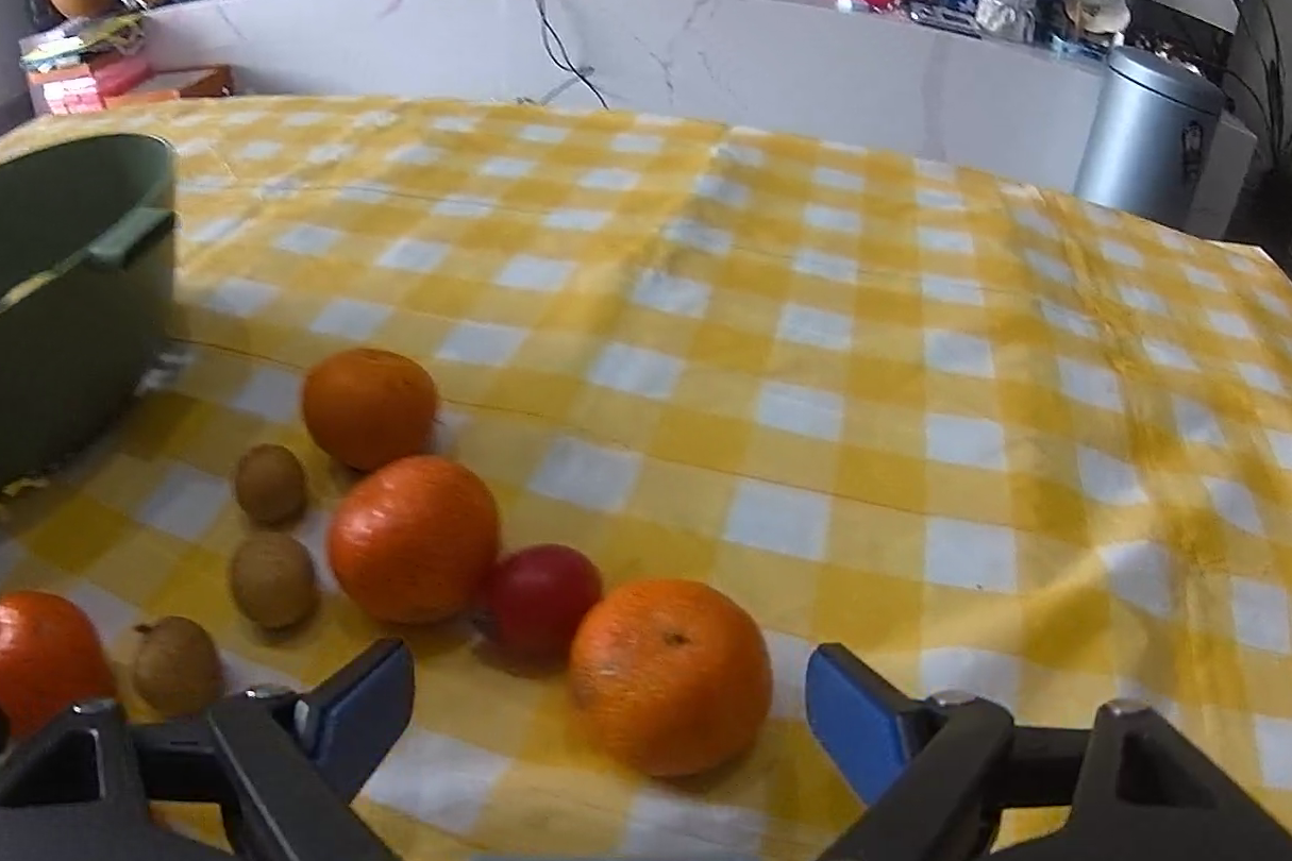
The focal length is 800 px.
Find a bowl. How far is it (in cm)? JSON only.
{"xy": [6, 395], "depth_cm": 20.1}
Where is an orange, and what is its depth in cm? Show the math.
Location: (668, 659)
Edge pixels: (570, 678), (771, 678)
Size in pixels = 771 - 570 = 201 px
True size ~ 4.5 cm
Distance = focal length * true size / size in pixels = 800 * 4.5 / 201 = 17.9 cm
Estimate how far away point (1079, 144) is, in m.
1.348
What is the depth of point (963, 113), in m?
1.401
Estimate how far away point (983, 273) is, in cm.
36.0
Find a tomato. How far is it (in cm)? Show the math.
Location: (538, 592)
Edge pixels: (505, 649), (569, 547)
Size in pixels = sqrt((569 - 505)**2 + (649 - 547)**2) = 120 px
True size ~ 3.1 cm
Distance = focal length * true size / size in pixels = 800 * 3.1 / 120 = 20.7 cm
